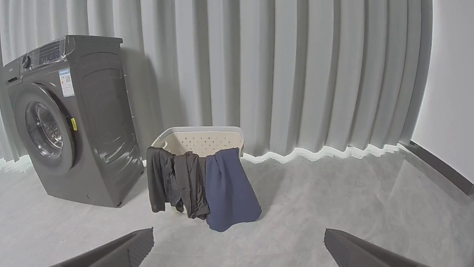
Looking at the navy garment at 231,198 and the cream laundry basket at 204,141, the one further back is the cream laundry basket.
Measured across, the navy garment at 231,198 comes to 17.1 centimeters.
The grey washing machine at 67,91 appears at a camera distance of 57.2 centimeters.
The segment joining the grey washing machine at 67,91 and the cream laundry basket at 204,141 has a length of 65.9 centimeters.
